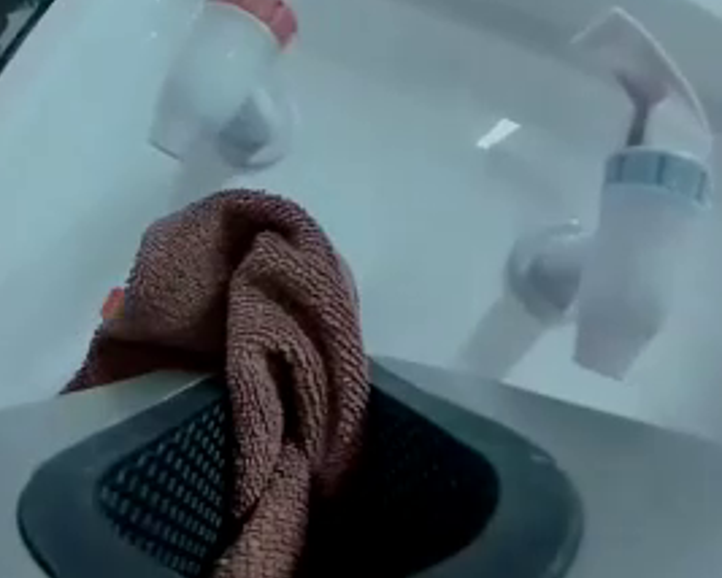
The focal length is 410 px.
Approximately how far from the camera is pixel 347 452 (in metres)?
0.095

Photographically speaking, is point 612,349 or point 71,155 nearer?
point 612,349

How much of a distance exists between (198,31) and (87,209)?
0.084m

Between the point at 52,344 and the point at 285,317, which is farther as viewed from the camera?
the point at 52,344

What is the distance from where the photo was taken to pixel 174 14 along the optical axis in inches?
4.70

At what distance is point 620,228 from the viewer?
81mm

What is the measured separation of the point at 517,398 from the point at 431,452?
22 mm

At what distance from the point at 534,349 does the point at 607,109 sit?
0.279 ft

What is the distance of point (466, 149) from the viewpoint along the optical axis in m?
0.126

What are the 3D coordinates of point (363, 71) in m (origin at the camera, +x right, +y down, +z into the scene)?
(0.002, -0.074, 0.127)

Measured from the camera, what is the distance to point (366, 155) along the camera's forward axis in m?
0.127

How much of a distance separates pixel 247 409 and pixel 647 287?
0.083 m

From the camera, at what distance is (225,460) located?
9.2 cm

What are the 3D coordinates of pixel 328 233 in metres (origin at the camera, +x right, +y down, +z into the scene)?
(-0.010, -0.017, 0.126)

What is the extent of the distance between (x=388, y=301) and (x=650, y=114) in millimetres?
85

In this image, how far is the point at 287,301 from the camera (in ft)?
0.311

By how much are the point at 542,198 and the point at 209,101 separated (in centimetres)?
10.4

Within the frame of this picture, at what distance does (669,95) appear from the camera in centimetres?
7.6

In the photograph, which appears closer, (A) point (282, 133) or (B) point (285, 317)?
(B) point (285, 317)

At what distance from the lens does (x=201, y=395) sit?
0.086 meters

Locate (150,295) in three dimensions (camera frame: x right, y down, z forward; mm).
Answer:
(-56, 4, 103)
